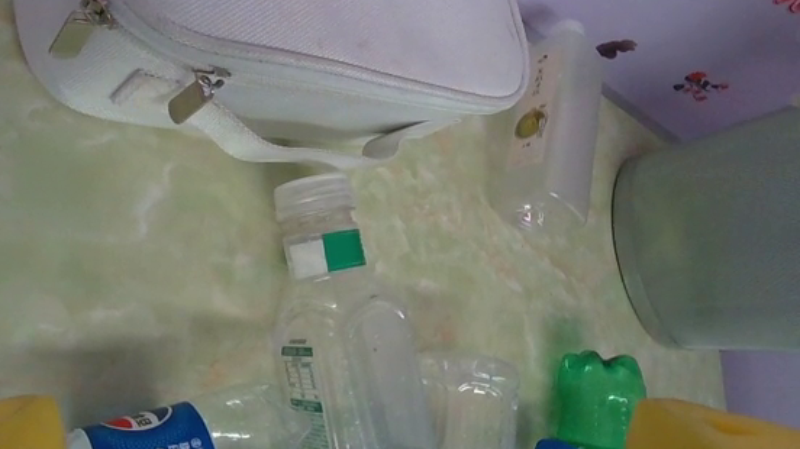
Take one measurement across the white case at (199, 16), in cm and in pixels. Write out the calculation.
Actual size: about 26.2 cm
Endpoints: (16, 16), (518, 16)
Apparent size = 518 - 16 = 502 px
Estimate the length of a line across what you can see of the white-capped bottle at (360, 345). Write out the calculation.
Actual size: about 6.8 cm
Endpoints: (278, 363), (411, 334)
Apparent size = sqrt((411 - 278)^2 + (363 - 334)^2) = 136 px
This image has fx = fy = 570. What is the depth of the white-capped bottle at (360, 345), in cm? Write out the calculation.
Distance = focal length * actual size / apparent size = 570 * 6.8 / 136 = 28.5 cm
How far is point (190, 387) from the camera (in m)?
0.267
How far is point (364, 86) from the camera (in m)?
0.250
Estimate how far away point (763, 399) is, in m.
0.693
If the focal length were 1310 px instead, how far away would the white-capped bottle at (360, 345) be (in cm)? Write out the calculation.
Distance = focal length * actual size / apparent size = 1310 * 6.8 / 136 = 65.5 cm
